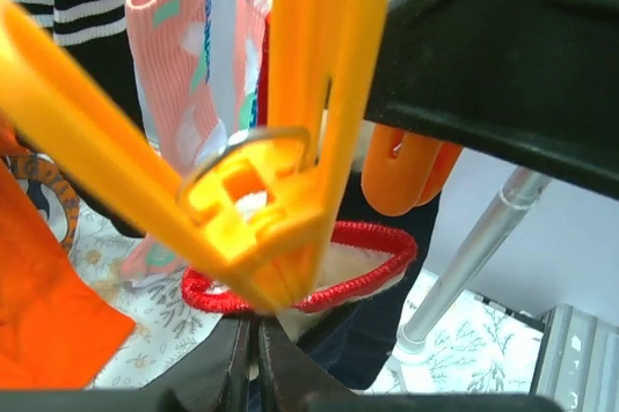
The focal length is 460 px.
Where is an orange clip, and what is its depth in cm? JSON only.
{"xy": [408, 166], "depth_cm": 8.9}
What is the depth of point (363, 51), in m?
0.057
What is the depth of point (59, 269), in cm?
51.2
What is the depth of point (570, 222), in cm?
47.9
